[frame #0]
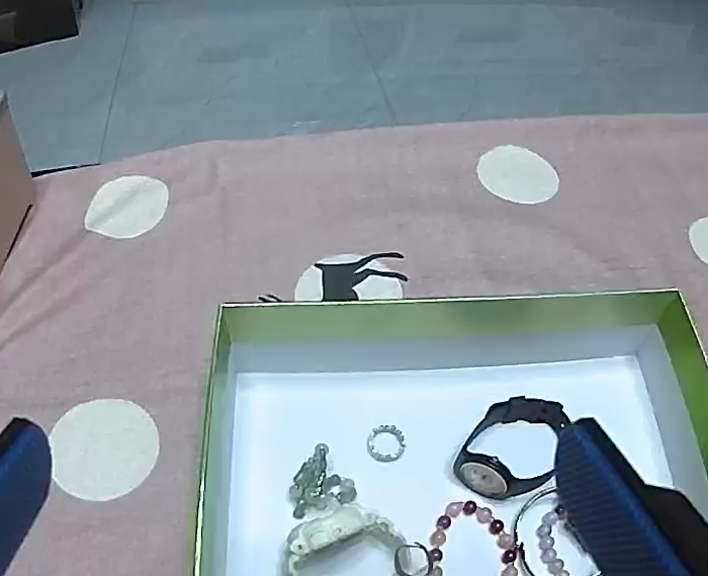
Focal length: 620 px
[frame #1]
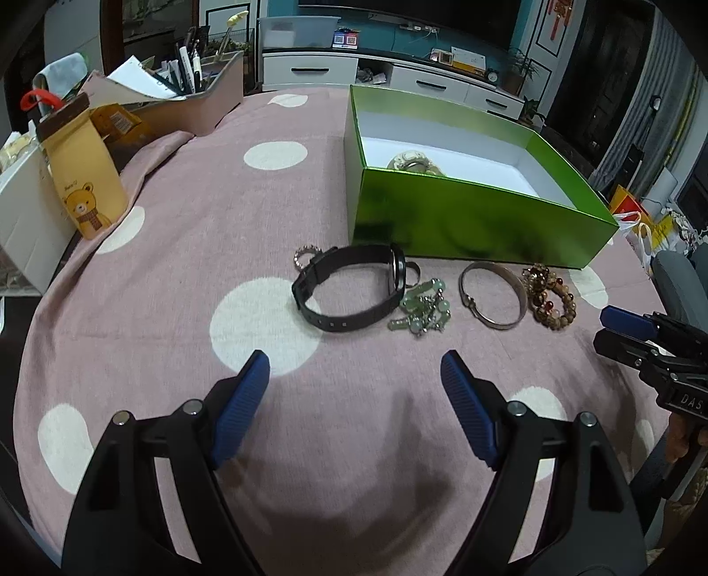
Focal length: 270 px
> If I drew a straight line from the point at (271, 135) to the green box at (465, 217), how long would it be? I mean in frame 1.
0.266 m
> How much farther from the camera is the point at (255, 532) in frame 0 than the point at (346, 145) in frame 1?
0.059 m
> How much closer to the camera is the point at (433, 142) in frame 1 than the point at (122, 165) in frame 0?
0.173 m
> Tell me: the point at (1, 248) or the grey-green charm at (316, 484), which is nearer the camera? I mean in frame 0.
the grey-green charm at (316, 484)
